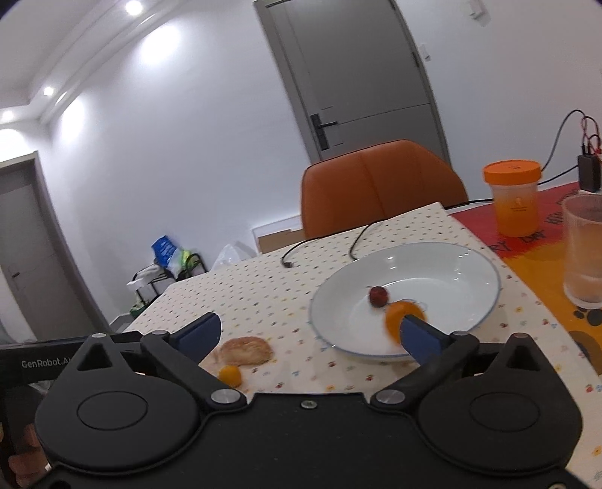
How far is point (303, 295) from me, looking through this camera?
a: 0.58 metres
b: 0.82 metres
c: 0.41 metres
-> c
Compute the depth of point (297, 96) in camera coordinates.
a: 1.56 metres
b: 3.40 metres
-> a
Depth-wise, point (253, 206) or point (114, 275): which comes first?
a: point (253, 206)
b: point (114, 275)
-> a
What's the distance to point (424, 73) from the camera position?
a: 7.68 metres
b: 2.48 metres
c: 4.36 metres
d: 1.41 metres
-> d
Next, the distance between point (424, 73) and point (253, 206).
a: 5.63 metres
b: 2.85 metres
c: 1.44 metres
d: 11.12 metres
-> c
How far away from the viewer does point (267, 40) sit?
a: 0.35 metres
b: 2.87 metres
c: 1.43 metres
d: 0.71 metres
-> c
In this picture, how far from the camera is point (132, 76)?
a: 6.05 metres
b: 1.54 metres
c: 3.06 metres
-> b
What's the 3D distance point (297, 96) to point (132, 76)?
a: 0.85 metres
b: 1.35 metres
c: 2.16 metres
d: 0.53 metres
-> b
